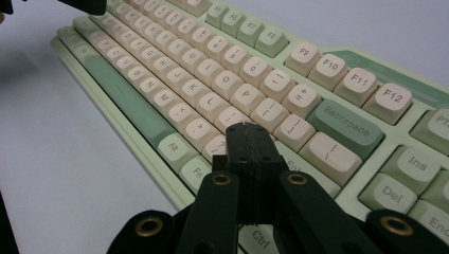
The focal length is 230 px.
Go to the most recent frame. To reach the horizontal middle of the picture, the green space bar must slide right.
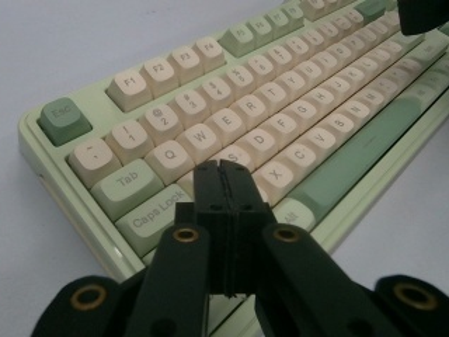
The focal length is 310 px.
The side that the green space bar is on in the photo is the right.
